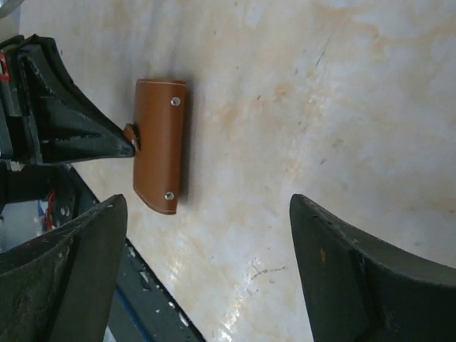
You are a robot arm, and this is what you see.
For this image, determine the depth of the leather. Measure in centimeters. Roughly is fine. Tell me briefly. Depth: 27 cm.
Before I go further, how long is the leather (centimeters)? Roughly is fine. Tell me briefly. Approximately 10 cm.
